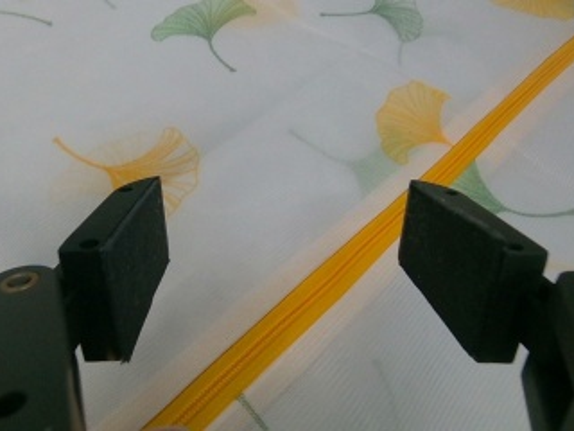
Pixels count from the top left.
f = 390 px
The point at x=67, y=230 further away than the point at x=131, y=273? Answer: yes
Where in the image do you see the zipper, and how far from the camera (in mm)? Answer: x=345, y=261, 144 mm
